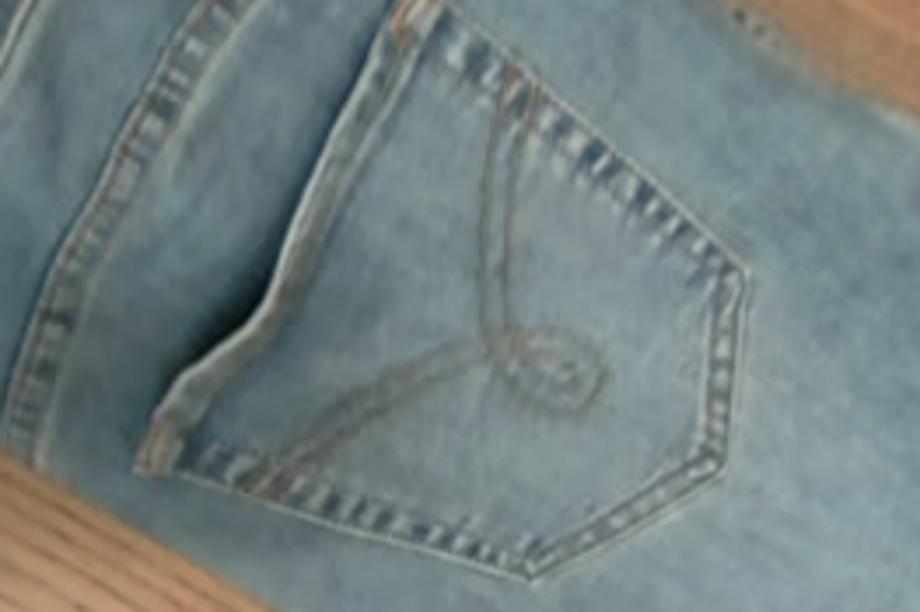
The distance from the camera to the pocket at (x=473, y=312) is 32.3 centimetres.
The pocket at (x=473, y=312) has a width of 14.2 centimetres.
